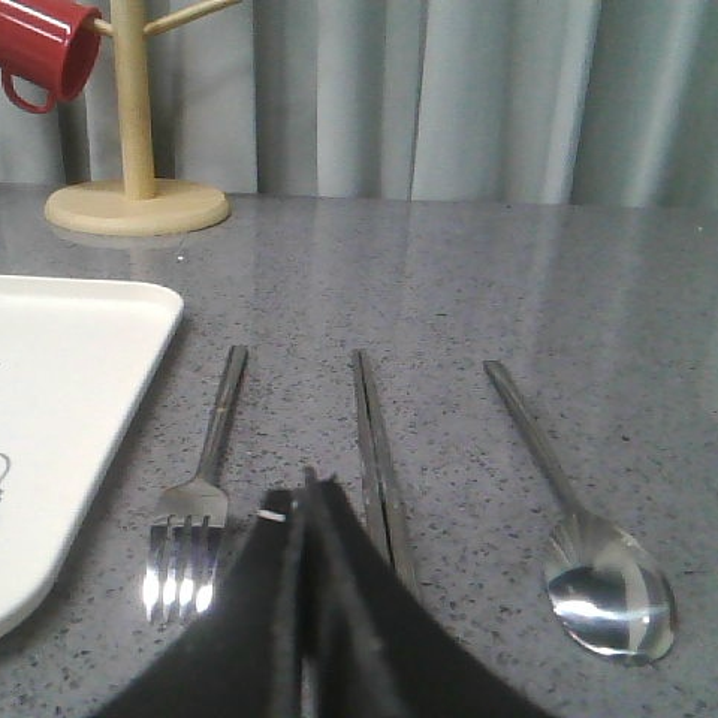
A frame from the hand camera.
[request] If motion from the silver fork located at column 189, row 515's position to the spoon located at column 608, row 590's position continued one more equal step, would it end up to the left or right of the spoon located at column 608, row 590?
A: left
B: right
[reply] B
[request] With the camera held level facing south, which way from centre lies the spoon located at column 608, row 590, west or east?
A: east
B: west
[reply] B
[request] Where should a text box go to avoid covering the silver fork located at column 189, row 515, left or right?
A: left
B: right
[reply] B
